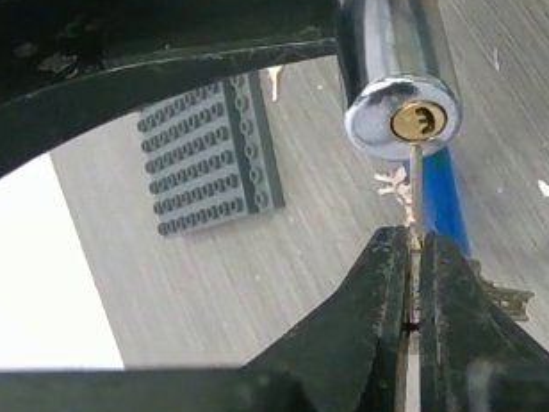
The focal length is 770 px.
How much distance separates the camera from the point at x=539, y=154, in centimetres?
33.1
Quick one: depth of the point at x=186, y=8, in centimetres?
19.5
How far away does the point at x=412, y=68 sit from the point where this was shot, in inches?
5.8
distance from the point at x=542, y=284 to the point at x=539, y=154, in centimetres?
6.0
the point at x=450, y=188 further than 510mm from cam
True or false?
False.
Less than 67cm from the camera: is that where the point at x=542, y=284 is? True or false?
True.
